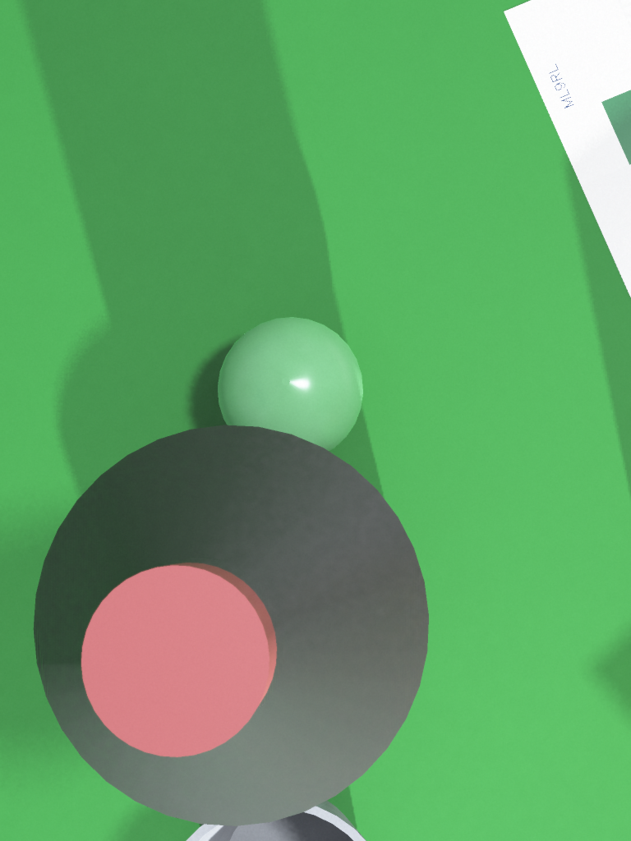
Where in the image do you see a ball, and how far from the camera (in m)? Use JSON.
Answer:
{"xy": [292, 381], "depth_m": 0.455}

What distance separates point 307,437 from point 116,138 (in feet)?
0.53

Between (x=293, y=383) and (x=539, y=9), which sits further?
(x=539, y=9)

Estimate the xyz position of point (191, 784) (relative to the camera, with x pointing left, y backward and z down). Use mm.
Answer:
(25, -246, 73)

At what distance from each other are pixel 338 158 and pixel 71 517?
0.939 ft

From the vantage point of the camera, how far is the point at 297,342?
0.46 metres

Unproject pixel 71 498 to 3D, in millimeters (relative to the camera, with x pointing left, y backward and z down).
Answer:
(101, -512, 32)

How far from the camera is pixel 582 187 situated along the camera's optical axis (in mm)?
514

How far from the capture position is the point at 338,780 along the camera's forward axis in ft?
0.87

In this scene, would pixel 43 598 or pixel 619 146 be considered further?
pixel 619 146

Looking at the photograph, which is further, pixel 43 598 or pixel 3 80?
pixel 3 80

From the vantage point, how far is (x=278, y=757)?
0.786ft

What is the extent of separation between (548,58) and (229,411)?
20.4 centimetres

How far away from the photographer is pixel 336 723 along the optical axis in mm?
246

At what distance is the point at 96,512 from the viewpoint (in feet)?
0.86

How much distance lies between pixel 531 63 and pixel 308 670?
363mm

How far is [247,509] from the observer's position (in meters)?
0.24

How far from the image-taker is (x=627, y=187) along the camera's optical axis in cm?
51.4
